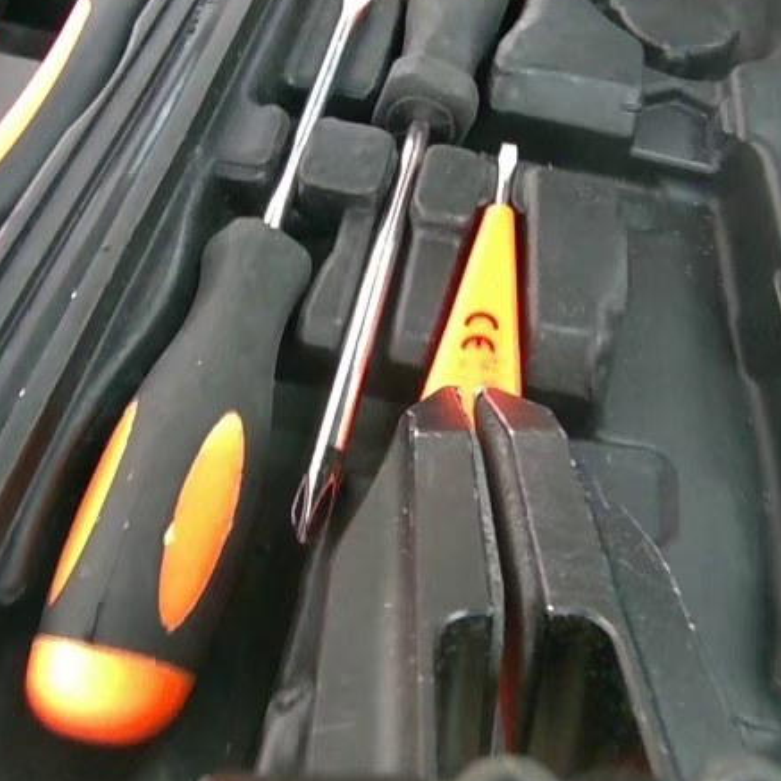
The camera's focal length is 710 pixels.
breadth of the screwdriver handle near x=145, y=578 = 0.022 m.
